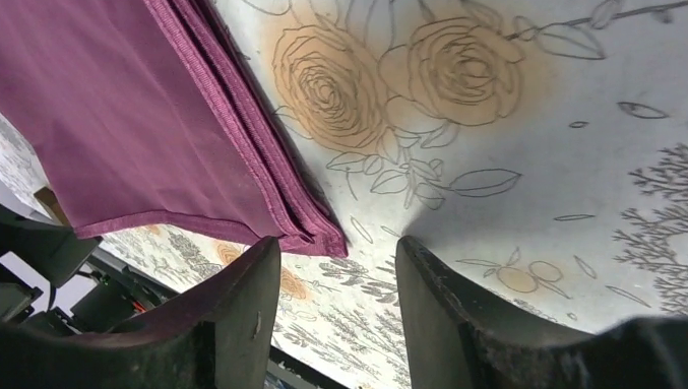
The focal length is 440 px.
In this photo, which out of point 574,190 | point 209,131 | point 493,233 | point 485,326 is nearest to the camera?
point 485,326

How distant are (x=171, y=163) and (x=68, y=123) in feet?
0.31

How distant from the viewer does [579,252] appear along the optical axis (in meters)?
0.11

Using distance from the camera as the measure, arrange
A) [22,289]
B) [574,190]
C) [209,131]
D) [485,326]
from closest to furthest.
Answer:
[485,326], [574,190], [209,131], [22,289]

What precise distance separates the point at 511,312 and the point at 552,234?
1.51 inches

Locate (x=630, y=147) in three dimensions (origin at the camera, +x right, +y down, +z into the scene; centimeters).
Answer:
(5.6, -0.9, 8.5)

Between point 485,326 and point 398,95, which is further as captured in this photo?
point 398,95

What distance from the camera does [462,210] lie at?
0.407 ft

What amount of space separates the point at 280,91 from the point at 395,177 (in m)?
0.04

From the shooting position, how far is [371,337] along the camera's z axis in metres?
0.23

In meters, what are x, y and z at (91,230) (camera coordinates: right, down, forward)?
(-0.171, 0.024, 0.296)

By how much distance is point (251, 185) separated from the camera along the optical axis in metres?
0.17

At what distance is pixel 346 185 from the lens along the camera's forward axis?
0.487ft

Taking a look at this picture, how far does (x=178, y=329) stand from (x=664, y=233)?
98mm

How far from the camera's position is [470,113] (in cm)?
10.1

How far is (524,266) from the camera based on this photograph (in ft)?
0.41

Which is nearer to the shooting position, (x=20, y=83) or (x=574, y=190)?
(x=574, y=190)

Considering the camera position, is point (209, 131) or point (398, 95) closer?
point (398, 95)

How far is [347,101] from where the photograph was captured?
122 millimetres

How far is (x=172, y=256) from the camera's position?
35.2 cm

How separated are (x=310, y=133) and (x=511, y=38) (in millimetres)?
72

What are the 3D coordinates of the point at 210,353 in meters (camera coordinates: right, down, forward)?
(-0.022, 0.026, 0.071)

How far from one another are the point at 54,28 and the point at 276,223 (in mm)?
137
